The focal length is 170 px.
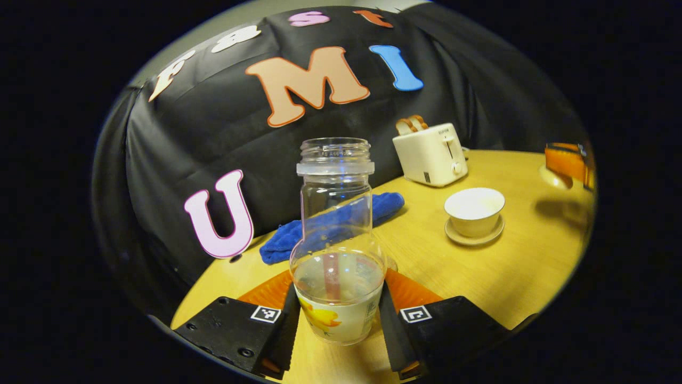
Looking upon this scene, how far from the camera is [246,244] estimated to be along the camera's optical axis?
0.520 meters

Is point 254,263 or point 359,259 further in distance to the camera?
point 254,263

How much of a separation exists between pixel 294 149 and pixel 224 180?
307 millimetres

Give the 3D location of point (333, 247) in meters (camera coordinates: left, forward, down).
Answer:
(0.005, 0.093, 0.033)

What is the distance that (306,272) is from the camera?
0.091m

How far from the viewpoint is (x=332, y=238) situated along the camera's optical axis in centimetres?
9.3

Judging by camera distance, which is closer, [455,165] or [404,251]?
[404,251]

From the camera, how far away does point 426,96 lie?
1.907ft

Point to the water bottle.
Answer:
[337, 250]

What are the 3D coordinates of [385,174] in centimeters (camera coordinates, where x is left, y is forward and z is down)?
(-17.6, 66.7, -9.8)

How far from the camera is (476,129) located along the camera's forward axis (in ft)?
2.138

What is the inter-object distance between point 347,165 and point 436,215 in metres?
0.303

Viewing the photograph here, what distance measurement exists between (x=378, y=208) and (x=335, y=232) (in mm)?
304

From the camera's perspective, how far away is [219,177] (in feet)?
1.757

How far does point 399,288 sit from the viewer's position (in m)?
0.097

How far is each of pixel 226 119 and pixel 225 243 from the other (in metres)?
0.526

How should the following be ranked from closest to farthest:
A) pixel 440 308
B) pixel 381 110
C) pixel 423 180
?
pixel 440 308
pixel 423 180
pixel 381 110

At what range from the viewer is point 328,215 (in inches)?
3.58
